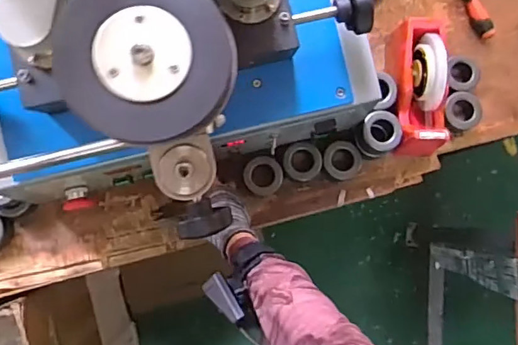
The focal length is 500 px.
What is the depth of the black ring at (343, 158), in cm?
78.0
